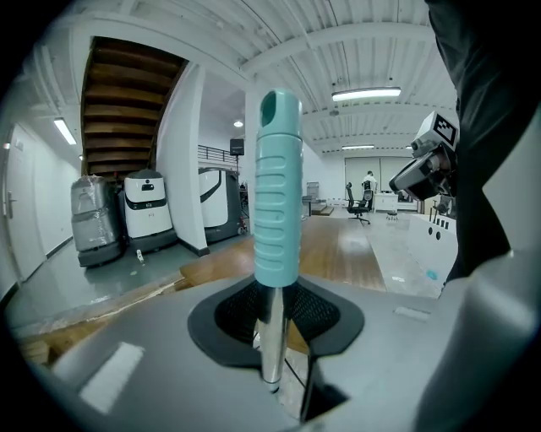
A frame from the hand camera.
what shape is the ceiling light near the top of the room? it's a long, narrow strip.
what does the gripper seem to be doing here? it seems to be holding or picking up a tool by its handle over a table.
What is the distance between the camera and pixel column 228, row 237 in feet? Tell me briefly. The depth is 6.1 ft.
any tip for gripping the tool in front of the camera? grip it firmly and keep it steady
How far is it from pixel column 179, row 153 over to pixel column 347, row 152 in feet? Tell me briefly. 19.2 ft
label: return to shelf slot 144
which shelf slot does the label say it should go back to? it should go back to shelf slot 144.
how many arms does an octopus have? an octopus has eight arms.
